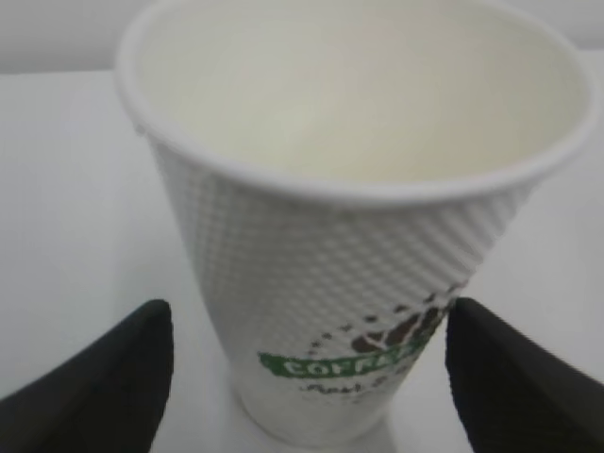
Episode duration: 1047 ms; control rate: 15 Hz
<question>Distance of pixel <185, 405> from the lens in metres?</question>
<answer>0.148 m</answer>
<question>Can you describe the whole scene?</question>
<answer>A pale paper cup with a ribbed outer surface and a printed logo stands upright on a light, plain surface. Two dark, blurry shapes, likely gripper fingers, reach in from the lower left and lower right. The cup is seen from above at an angle, with its wide open rim toward the camera.</answer>
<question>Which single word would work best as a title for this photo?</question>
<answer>Coffee</answer>
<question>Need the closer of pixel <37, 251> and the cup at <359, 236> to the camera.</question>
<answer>the cup at <359, 236></answer>
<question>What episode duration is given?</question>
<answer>The episode duration is given as 1047 ms.</answer>
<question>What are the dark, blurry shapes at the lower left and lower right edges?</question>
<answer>They look like the fingers of the gripper that carries the camera.</answer>
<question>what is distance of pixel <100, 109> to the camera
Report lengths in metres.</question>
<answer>0.254 m</answer>
